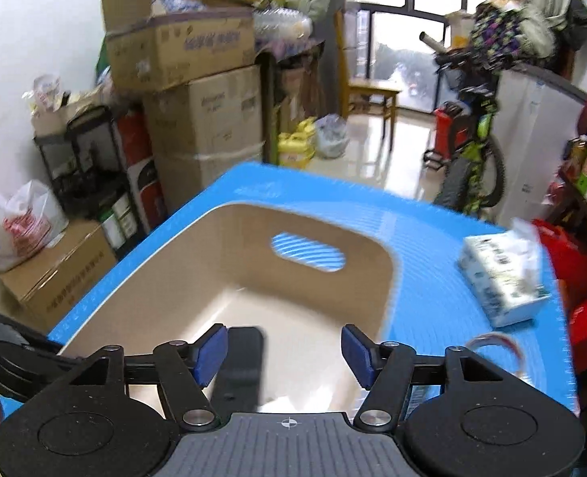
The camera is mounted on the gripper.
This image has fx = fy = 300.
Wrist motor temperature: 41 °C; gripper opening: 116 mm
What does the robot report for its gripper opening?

116 mm

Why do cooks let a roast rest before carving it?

Resting helps the meat hold on to its juices when it is sliced.

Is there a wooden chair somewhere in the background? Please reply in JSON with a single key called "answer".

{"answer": "yes"}

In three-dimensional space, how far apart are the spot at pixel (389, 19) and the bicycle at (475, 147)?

236.2 cm.

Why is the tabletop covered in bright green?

The tabletop surface is actually blue, not green.

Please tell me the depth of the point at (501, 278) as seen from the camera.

31.8 cm.

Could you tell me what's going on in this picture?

A black gripper reaches over a beige open bin with a dark, rounded object inside, all on a bright blue surface. A white box and a curved, ring-like item sit off to the right. Behind the table is a cluttered room with stacked cardboard boxes, a chair and a bike.

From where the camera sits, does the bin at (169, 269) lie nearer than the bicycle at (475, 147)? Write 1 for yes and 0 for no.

1

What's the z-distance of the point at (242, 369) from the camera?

26.3 cm.

